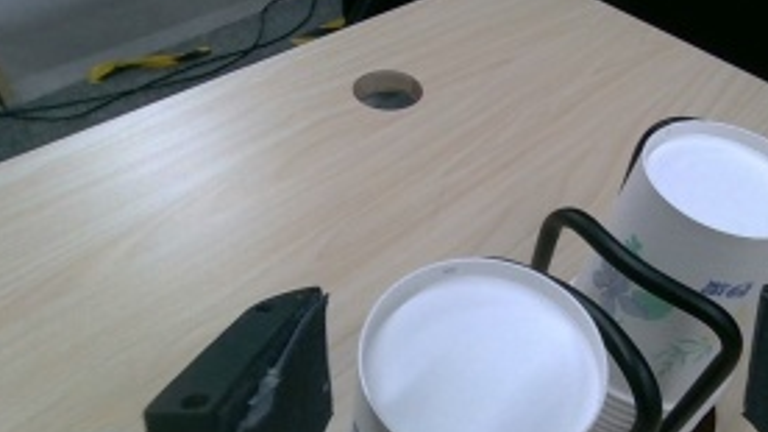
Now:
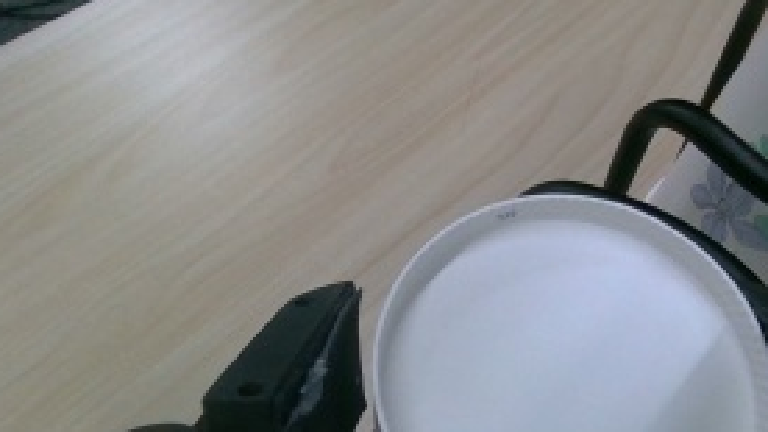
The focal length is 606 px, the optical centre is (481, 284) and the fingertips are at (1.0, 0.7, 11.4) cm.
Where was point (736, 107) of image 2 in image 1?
[618, 217]
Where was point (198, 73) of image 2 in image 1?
[207, 178]
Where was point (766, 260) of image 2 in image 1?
[642, 325]
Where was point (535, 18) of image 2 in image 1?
[494, 147]
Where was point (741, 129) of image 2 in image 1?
[617, 230]
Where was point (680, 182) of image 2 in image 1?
[587, 270]
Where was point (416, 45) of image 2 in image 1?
[394, 163]
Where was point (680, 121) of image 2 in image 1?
[575, 223]
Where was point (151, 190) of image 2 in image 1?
[162, 268]
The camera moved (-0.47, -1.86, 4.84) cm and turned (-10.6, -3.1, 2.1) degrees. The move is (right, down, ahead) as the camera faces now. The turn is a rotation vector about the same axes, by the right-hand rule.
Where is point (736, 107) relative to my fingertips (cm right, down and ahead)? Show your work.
In image 1: (618, 217)
Lens distortion: small
Corrected for the turn = (618, 217) rotated by (10.6, 3.1, -2.1) degrees = (654, 92)
Disparity in x = 654 - 736 = -82 px
Pixels from centre = 654 - 481 = 173 px
Depth = (focal length * move right - pixels from centre * move ahead) / disparity = (606 * (-0.47) - 173 * 4.84) / (-82) = (-284.82 - 837.32) / (-82) = -1122.14 / (-82) = 13.7 cm
Right of the camera = (x - centre x) * depth / focal length = (736 - 481) * 13.7 / 606 = 5.8 cm
Down from the camera = (y - centre y) * depth / focal length = (107 - 284) * 13.7 / 606 = -4.0 cm
Offset = (right, down, depth) - fingertips = (5.8, -4.0, 13.7) - (1.0, 0.7, 11.4) = (4.8, -4.7, 2.3) cm
Would closing now pinch that exact spot? no
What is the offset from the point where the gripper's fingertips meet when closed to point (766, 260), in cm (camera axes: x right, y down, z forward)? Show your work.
In image 1: (642, 325)
Lens distortion: small
Corrected for the turn = (642, 325) rotated by (10.6, 3.1, -2.1) degrees = (678, 206)
Disparity in x = 678 - 766 = -88 px
Pixels from centre = 678 - 481 = 197 px
Depth = (focal length * move right - pixels from centre * move ahead) / disparity = (606 * (-0.47) - 197 * 4.84) / (-88) = (-284.82 - 953.48) / (-88) = -1238.3 / (-88) = 14.1 cm
Right of the camera = (x - centre x) * depth / focal length = (766 - 481) * 14.1 / 606 = 6.6 cm
Down from the camera = (y - centre y) * depth / focal length = (260 - 284) * 14.1 / 606 = -0.6 cm
Offset = (right, down, depth) - fingertips = (6.6, -0.6, 14.1) - (1.0, 0.7, 11.4) = (5.6, -1.3, 2.7) cm
Would closing now pinch that exact spot? no
